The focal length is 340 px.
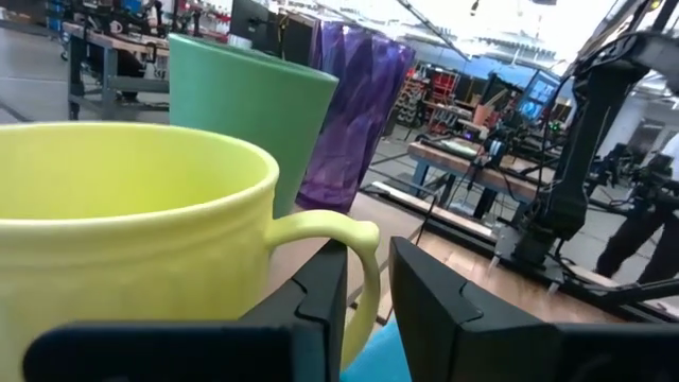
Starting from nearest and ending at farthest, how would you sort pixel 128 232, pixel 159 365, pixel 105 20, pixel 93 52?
pixel 159 365 < pixel 128 232 < pixel 105 20 < pixel 93 52

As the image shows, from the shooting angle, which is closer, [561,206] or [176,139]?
[176,139]

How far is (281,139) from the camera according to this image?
0.163m

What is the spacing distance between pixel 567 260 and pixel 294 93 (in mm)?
841

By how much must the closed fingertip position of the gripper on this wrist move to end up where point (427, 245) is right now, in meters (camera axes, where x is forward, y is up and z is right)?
(0.561, -0.082, 0.156)

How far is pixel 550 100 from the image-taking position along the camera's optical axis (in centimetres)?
280.8

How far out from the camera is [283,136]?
0.535ft

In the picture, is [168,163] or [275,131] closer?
[168,163]

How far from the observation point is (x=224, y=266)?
8.7cm

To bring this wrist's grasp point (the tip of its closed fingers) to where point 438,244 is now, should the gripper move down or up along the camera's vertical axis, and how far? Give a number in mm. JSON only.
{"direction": "down", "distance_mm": 83}

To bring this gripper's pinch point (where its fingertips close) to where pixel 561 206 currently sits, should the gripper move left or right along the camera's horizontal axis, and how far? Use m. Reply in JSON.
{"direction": "right", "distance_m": 0.387}

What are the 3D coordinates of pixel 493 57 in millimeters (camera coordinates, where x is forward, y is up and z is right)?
(4879, 1944, 2175)

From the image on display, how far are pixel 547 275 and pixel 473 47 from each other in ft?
16.820

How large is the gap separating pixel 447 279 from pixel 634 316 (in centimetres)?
73.6

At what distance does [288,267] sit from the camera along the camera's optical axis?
0.228 metres

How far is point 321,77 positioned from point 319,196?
0.168 metres

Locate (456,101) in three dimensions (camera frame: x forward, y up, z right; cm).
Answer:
(503.2, 135.8, 168.8)

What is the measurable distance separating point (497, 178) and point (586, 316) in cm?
112.5

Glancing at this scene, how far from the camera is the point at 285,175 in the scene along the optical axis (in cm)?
17.8

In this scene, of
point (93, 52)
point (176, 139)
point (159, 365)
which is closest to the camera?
point (159, 365)

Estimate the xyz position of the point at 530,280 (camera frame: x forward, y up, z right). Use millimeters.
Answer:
(646, -165, 358)

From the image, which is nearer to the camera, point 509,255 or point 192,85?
point 192,85

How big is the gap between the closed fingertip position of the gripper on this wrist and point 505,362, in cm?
6.5

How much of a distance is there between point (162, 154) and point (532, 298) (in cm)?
62.9

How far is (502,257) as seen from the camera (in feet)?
2.195

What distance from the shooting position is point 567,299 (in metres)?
0.612

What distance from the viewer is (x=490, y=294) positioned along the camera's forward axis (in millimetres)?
69
